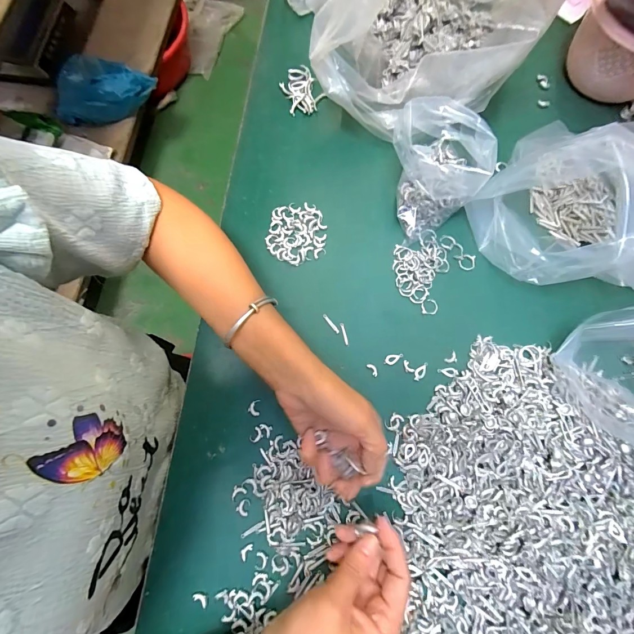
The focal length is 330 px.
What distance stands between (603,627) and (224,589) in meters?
0.32

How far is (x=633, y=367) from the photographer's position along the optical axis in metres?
0.34

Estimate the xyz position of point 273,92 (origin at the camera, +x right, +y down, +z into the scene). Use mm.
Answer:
(-54, -284, 422)

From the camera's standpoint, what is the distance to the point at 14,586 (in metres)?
0.16

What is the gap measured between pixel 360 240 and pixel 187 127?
1.22m

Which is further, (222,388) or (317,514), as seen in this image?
(222,388)

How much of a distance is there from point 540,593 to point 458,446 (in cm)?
13.0

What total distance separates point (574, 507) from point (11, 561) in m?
0.40

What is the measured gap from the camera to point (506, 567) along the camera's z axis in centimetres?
29.0

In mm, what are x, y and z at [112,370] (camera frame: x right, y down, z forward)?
(-152, 40, 248)

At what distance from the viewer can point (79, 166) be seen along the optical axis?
0.785 ft

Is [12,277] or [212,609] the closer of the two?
[12,277]

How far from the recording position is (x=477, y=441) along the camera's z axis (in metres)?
0.32

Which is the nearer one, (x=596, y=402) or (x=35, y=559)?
(x=35, y=559)

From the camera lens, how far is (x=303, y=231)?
0.38 meters

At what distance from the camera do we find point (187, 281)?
288 mm

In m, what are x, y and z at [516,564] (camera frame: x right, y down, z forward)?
(0.172, 0.213, 0.288)

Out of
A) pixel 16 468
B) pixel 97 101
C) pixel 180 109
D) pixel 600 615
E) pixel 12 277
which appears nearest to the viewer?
pixel 16 468

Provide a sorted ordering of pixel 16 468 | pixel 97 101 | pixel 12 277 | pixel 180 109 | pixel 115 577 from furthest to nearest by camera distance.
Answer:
pixel 180 109 > pixel 97 101 > pixel 115 577 > pixel 12 277 > pixel 16 468

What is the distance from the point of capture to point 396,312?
0.36 metres

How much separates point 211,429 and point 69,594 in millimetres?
160

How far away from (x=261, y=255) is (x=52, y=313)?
0.674 feet

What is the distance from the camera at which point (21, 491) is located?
16.6cm
